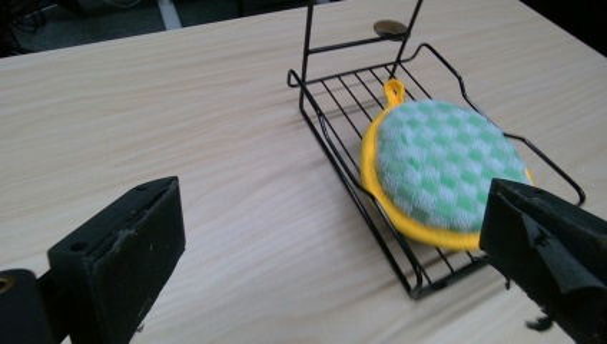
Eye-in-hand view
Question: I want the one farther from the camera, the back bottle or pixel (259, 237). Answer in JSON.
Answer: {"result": null}

